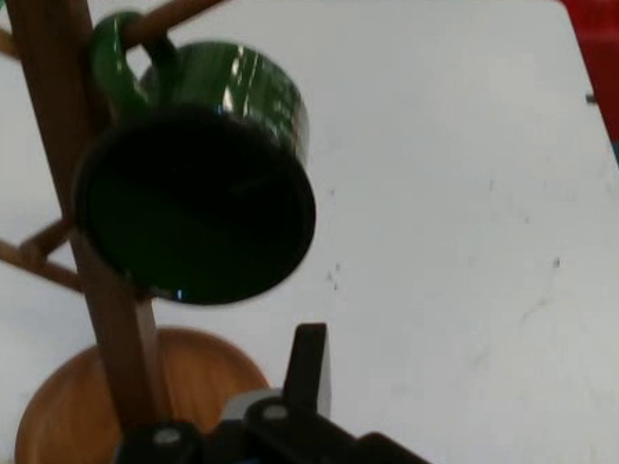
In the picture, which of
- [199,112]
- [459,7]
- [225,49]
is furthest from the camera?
[459,7]

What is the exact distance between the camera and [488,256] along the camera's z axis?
2.017ft

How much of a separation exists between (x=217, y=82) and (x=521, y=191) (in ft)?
1.349

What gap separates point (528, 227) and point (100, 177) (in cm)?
40.4

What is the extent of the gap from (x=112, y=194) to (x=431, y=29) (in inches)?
23.56

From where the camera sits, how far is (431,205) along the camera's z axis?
0.659 m

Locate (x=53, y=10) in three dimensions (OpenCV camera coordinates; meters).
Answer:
(-0.088, -0.076, 0.292)

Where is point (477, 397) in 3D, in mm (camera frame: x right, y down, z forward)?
(105, 104, 525)

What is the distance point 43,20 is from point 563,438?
37.6 centimetres

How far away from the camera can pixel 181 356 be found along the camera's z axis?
0.537 meters

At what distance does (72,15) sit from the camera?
29.7 cm

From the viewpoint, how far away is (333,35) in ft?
2.803

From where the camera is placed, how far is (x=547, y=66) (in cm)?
79.8

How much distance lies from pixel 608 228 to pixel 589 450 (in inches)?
7.91

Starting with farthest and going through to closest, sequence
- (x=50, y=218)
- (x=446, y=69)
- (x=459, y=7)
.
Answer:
(x=459, y=7), (x=446, y=69), (x=50, y=218)

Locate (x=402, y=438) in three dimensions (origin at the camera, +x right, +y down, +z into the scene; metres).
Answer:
(0.056, 0.124, 0.505)

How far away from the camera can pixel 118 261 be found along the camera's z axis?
0.331 m

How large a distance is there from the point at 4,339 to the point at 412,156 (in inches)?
13.54

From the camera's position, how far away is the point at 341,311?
58.1 centimetres

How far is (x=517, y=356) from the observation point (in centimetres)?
54.7

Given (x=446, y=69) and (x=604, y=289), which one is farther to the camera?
(x=446, y=69)

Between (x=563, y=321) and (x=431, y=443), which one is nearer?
(x=431, y=443)

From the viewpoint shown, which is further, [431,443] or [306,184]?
[431,443]
